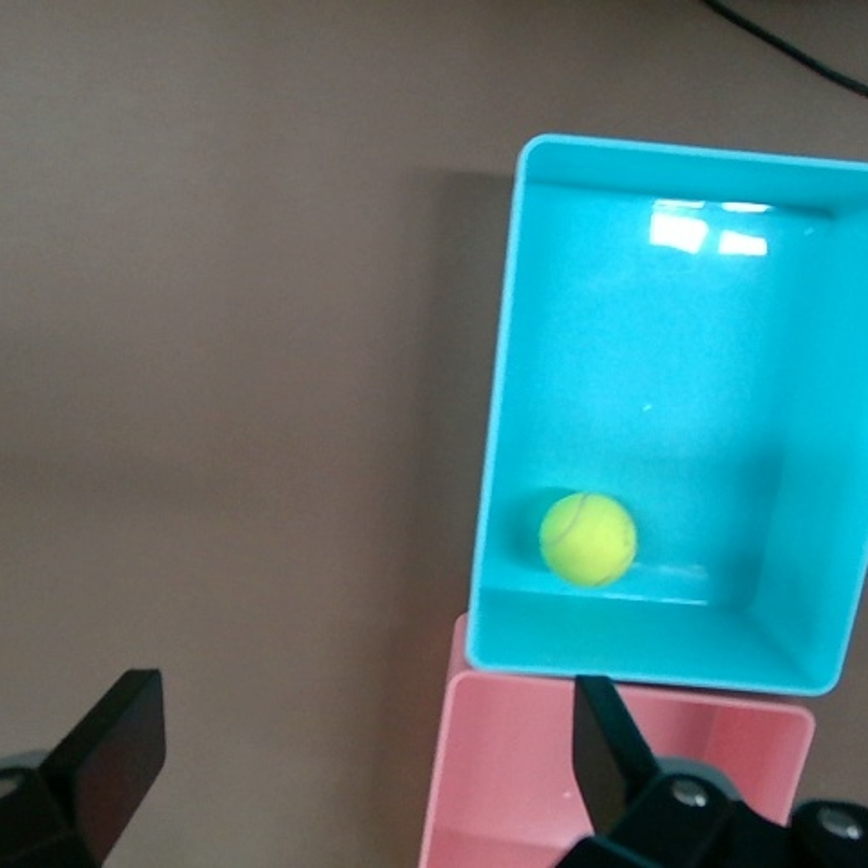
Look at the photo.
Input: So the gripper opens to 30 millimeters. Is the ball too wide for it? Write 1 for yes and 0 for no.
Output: 1
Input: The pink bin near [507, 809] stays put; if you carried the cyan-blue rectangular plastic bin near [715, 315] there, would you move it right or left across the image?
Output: Left.
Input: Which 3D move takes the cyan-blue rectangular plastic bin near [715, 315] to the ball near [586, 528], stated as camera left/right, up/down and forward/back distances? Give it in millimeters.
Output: Left by 97 millimeters, down by 148 millimeters and back by 22 millimeters.
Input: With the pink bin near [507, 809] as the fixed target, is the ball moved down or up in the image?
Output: Down.
